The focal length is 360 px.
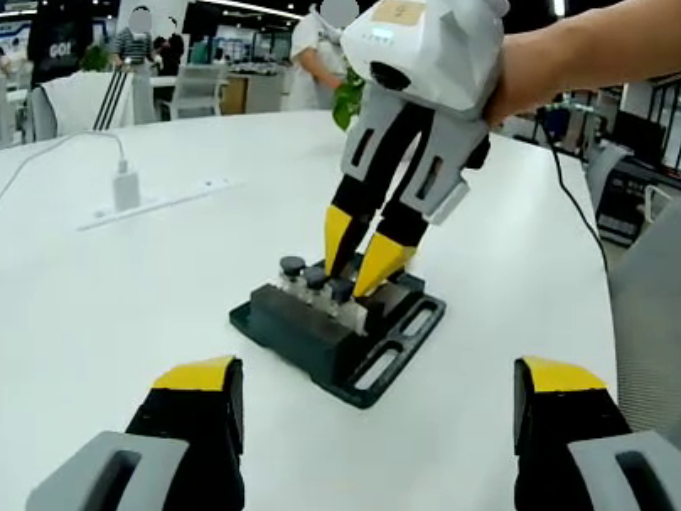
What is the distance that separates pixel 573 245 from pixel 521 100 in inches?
17.60

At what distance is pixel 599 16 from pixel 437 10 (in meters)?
0.144

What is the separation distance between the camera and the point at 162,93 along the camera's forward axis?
297.5 centimetres

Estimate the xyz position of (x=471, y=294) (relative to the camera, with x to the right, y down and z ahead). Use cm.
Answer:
(13.9, 4.4, 36.3)

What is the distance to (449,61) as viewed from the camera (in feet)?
0.448

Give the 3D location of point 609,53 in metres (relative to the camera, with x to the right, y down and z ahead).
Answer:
(0.176, -0.129, 0.156)

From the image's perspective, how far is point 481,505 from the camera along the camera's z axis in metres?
0.159

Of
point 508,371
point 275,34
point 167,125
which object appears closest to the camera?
point 508,371

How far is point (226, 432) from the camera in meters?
0.077

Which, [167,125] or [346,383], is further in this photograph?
[167,125]

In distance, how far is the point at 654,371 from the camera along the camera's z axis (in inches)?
8.69

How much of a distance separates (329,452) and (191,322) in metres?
0.154

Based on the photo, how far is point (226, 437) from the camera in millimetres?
75

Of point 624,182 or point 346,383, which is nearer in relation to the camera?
point 346,383

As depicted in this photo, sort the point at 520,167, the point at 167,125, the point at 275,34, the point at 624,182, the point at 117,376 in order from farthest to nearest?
1. the point at 275,34
2. the point at 624,182
3. the point at 520,167
4. the point at 167,125
5. the point at 117,376

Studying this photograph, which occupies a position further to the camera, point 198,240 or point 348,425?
point 198,240

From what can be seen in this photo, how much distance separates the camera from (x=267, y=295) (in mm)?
253

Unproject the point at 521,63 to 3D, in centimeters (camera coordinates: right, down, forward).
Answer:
(10.6, -11.1, 16.7)

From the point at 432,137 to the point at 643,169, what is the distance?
9.637ft

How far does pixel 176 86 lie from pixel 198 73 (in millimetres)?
247

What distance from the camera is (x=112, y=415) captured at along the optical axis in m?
0.179

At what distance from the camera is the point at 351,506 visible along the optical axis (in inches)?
6.32

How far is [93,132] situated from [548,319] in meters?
1.116
